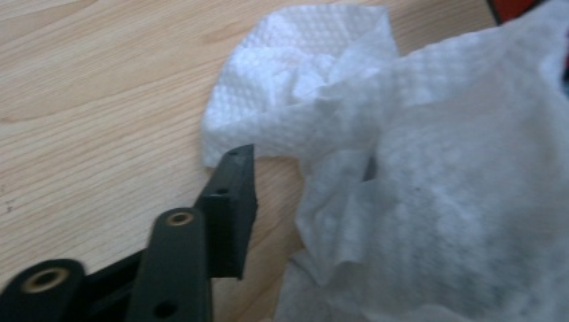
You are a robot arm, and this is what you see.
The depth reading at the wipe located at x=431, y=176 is 5.5 centimetres.
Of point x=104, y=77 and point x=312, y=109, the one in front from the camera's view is point x=312, y=109.
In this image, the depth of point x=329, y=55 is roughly 11.9 centimetres.
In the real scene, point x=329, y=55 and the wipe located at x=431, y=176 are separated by 7.9 centimetres, point to point.
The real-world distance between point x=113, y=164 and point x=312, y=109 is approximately 8.1 centimetres.
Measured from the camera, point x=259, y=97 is 10.8 centimetres away.
